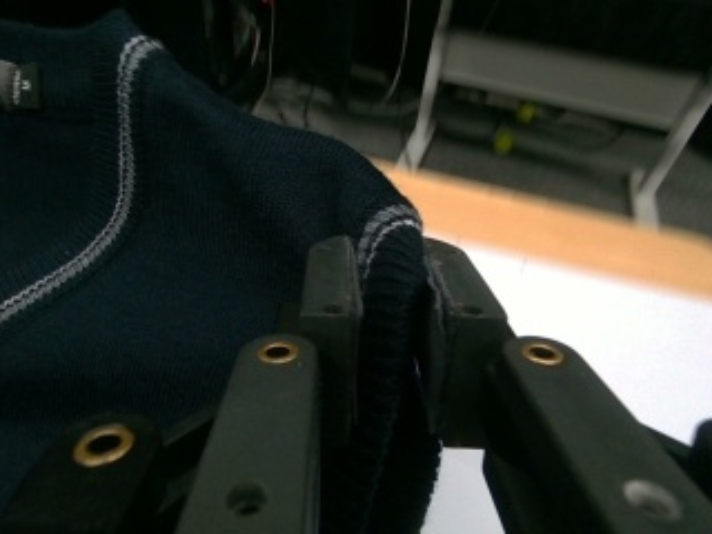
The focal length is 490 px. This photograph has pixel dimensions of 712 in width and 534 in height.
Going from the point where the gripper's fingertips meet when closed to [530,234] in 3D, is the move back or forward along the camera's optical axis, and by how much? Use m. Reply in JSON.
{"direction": "forward", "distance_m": 0.259}

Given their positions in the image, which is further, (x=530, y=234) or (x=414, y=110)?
(x=414, y=110)

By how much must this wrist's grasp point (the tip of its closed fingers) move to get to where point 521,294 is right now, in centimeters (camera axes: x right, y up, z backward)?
(9.7, -1.1, -19.0)

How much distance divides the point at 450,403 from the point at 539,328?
0.746 feet

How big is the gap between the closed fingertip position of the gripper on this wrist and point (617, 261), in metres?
0.305

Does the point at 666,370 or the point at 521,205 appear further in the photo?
the point at 521,205

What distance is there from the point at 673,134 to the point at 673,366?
56.00 inches

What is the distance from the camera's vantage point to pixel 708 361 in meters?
0.274

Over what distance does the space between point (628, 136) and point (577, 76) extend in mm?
568

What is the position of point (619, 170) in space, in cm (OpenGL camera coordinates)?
(91.2, 33.5, -168.9)

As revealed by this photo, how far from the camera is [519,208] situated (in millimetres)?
395

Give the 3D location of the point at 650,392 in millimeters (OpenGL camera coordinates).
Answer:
(156, -67, -258)

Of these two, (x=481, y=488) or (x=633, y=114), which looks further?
(x=633, y=114)

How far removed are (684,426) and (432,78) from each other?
56.18 inches

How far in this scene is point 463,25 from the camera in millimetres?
1438

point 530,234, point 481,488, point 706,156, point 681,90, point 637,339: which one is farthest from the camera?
point 706,156

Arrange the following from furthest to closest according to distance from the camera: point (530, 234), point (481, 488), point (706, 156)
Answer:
point (706, 156) > point (530, 234) > point (481, 488)

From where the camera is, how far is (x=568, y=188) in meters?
1.592

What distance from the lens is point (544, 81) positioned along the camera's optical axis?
1.455m

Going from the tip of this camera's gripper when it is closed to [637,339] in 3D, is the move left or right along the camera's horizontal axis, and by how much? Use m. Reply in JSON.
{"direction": "right", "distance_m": 0.157}

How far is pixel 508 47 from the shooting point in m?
1.431

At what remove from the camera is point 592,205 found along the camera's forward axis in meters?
1.531

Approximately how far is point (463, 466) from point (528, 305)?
113 millimetres

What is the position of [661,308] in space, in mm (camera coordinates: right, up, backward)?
(188, -25, -301)

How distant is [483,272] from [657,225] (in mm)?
1395

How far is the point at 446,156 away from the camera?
166.5 centimetres

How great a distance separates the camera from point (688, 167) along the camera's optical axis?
1.728 m
